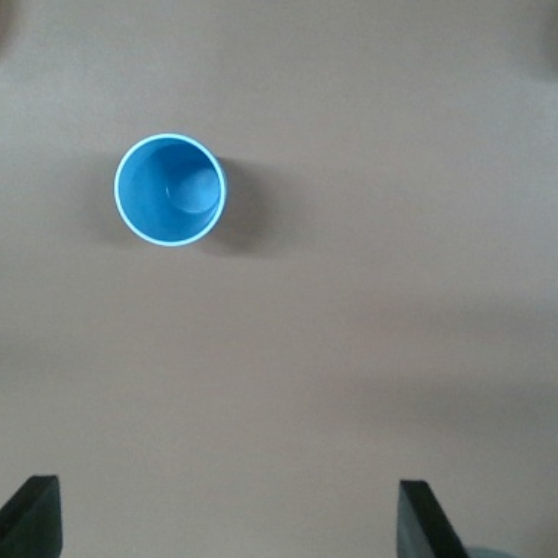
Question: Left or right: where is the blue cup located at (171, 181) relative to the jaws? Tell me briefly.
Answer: Left, no doubt.

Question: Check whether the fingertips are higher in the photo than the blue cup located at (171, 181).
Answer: No.

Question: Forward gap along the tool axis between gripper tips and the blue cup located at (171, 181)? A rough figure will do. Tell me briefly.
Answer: Looks like 0.35 m.

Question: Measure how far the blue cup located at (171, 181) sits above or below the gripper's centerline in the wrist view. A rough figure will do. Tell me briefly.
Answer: Moving 0.11 m up aligns it.

